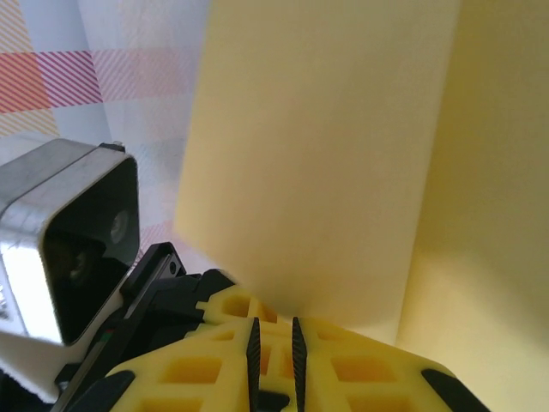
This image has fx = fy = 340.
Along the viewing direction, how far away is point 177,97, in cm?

25.6 cm.

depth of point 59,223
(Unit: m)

0.077 m.

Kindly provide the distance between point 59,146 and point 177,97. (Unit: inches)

6.9 in.

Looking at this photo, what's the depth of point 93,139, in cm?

62.1 cm.

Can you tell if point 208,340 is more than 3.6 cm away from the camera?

Yes.

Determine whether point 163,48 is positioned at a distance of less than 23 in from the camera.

Yes.

